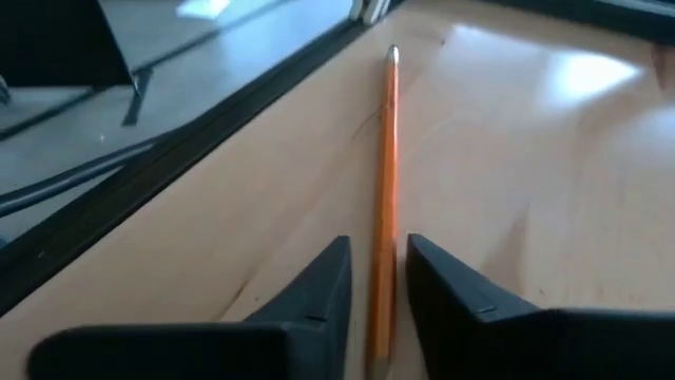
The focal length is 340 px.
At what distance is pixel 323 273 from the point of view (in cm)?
7.6

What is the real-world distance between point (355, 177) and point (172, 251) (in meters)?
0.053

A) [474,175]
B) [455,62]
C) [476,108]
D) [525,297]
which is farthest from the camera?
[455,62]

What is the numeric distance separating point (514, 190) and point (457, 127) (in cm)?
3.1

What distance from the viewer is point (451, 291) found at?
0.067 m

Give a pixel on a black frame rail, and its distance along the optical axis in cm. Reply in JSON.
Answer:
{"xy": [190, 149], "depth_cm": 10.6}

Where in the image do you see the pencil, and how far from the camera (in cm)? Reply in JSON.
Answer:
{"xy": [384, 179], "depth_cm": 10.1}

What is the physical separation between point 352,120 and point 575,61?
0.407 feet

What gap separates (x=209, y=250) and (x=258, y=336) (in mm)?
54

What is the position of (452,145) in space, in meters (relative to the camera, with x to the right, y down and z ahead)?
(0.037, -0.015, 0.114)

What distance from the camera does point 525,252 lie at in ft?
0.290

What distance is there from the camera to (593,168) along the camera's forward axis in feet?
0.369

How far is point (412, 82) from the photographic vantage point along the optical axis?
140 millimetres

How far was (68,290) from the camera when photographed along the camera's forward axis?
7.5 cm

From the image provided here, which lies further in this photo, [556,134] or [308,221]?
[556,134]

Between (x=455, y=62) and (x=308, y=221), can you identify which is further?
(x=455, y=62)

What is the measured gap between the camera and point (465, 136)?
0.387 ft

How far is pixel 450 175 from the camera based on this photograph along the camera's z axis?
0.341ft

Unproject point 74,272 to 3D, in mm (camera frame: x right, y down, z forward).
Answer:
(-62, 19, 77)
